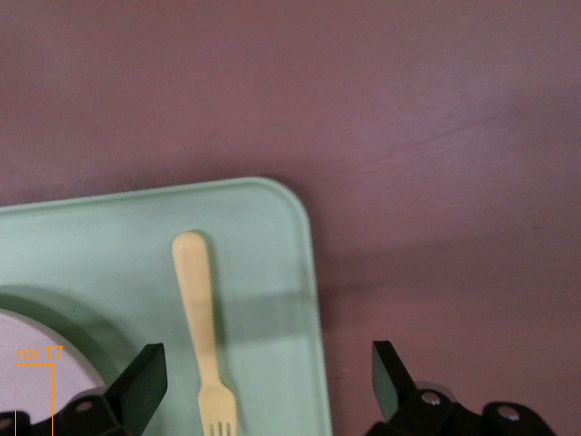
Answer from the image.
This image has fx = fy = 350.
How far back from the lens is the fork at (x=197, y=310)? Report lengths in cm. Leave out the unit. 23
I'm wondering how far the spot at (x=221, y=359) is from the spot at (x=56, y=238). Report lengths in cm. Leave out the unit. 14
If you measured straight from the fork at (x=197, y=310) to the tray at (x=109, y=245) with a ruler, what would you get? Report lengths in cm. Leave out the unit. 7
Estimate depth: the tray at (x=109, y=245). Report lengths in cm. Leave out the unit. 23
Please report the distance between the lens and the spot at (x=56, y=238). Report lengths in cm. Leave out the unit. 23
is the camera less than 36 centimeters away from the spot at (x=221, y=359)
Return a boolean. true
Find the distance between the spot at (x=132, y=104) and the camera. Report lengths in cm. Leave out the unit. 22
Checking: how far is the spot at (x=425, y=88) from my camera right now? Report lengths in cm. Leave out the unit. 21
